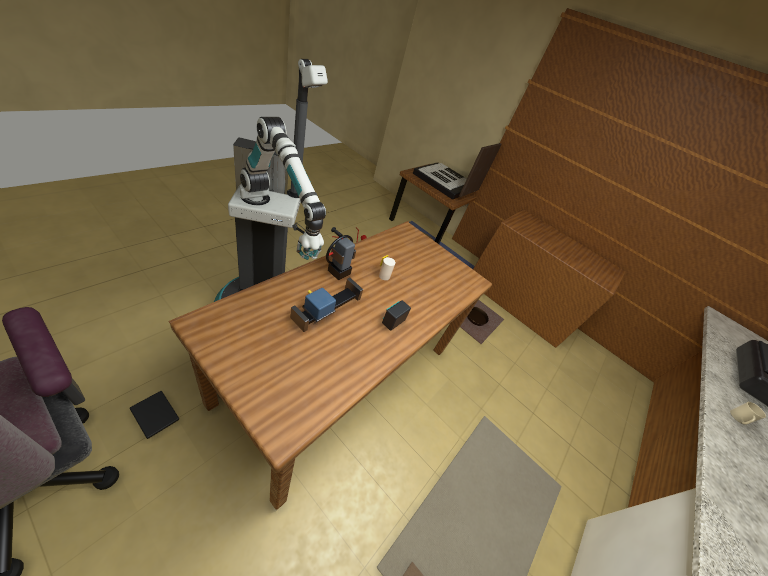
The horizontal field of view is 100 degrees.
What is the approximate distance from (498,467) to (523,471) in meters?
0.185

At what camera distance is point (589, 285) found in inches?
106.83

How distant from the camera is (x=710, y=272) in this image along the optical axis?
2567mm

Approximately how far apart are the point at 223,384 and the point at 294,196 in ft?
3.414

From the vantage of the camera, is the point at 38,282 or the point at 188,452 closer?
the point at 188,452

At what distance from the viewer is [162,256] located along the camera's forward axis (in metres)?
2.692

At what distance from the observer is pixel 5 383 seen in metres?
1.265

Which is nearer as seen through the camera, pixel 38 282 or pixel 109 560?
pixel 109 560

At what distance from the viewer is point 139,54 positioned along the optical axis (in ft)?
13.198

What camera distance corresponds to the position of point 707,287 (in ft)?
8.578

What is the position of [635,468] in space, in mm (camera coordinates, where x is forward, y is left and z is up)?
(2440, -1906, -1368)

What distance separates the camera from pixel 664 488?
196.3 centimetres

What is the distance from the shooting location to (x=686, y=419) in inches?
88.73

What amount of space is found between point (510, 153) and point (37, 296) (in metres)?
4.001

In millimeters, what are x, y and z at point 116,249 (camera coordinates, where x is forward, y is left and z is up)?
(2621, 2177, 313)

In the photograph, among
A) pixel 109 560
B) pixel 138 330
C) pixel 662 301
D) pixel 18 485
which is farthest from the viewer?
pixel 662 301

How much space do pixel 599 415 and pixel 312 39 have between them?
19.755 ft

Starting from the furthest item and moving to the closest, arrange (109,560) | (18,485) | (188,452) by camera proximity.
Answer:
(188,452)
(109,560)
(18,485)

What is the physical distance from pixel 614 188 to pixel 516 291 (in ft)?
3.898

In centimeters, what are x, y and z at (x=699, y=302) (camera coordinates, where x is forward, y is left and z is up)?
(268.6, -263.1, -12.1)

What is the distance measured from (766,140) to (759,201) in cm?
40.2

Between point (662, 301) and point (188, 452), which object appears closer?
point (188, 452)

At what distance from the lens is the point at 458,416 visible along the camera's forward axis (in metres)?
2.363
